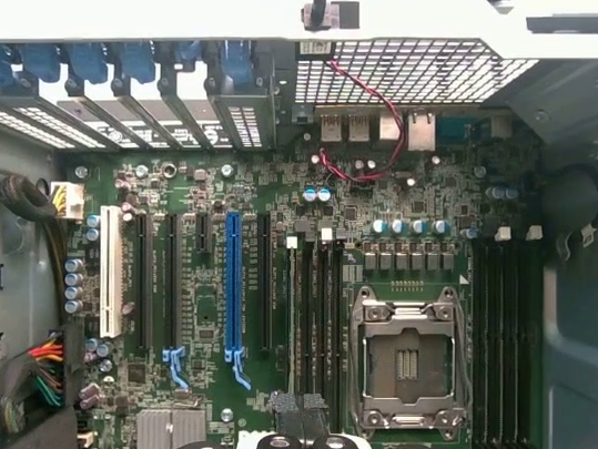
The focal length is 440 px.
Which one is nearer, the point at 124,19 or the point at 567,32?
the point at 124,19

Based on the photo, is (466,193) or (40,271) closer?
(40,271)

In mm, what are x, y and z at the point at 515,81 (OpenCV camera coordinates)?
(112, -74, 235)

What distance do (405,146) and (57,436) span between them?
272 mm

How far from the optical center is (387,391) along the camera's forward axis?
0.29 metres

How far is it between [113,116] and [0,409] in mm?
166

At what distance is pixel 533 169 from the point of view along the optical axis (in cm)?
30.7

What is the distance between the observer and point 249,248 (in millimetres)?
297

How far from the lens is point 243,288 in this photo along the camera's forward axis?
295 mm

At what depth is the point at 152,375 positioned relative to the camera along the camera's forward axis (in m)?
0.29

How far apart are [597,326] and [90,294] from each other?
1.042 ft

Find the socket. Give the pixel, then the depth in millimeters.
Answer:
(406,357), 293 millimeters

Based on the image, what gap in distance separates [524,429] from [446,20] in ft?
0.89

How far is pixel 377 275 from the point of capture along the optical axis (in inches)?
11.75

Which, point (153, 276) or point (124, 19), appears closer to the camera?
point (124, 19)

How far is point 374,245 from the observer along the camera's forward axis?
0.982 ft

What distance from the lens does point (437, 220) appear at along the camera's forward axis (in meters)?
0.30

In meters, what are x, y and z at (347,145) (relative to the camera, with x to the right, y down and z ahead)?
(0.033, -0.053, 0.301)
